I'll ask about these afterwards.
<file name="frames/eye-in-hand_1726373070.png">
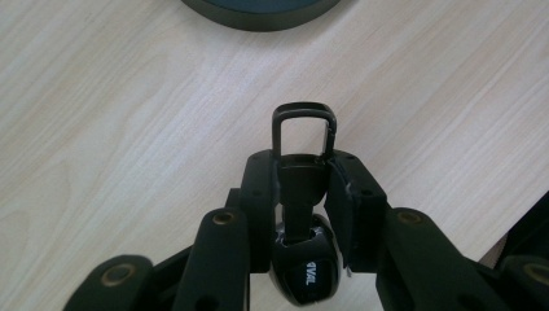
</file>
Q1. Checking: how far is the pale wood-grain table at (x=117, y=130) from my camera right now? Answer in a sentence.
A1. From the look of it, the pale wood-grain table at (x=117, y=130) is 17.9 centimetres from the camera.

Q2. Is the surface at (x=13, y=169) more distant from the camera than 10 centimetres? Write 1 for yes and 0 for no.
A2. 1

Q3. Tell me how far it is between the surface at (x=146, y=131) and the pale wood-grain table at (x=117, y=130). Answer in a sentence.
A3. As the crow flies, the surface at (x=146, y=131) to the pale wood-grain table at (x=117, y=130) is 1.9 centimetres.

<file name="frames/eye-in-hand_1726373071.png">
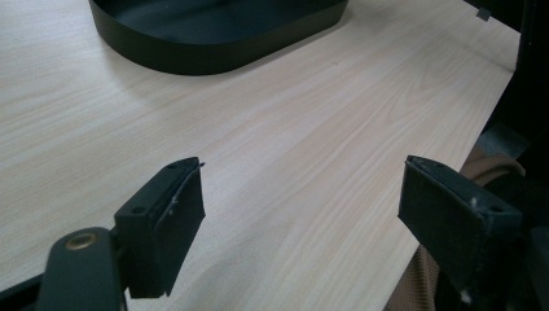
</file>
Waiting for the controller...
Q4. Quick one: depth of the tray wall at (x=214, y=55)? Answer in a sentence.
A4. The tray wall at (x=214, y=55) sits 21.6 centimetres from the camera.

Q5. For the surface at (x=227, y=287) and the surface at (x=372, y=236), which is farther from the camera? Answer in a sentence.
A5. For the surface at (x=227, y=287) versus the surface at (x=372, y=236), the deeper object is the surface at (x=372, y=236).

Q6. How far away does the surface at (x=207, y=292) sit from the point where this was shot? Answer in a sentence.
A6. The depth at the surface at (x=207, y=292) is 14.1 centimetres.

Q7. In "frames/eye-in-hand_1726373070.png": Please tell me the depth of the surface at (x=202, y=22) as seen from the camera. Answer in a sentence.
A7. The camera is separated from the surface at (x=202, y=22) by 17.5 centimetres.

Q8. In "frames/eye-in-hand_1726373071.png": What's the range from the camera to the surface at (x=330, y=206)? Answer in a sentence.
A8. The range from the camera to the surface at (x=330, y=206) is 18.7 centimetres.

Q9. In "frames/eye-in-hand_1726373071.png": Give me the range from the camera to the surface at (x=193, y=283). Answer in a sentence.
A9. From the lens, the surface at (x=193, y=283) is about 14.2 centimetres away.

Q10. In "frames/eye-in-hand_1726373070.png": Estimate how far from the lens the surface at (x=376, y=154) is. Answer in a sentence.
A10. The surface at (x=376, y=154) lies at roughly 18.9 centimetres from the camera.

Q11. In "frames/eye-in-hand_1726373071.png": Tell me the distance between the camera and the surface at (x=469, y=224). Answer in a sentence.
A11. The distance from the camera to the surface at (x=469, y=224) is 6.8 centimetres.

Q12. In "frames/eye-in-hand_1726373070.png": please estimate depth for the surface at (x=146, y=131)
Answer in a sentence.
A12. The distance from the camera to the surface at (x=146, y=131) is 18.0 centimetres.

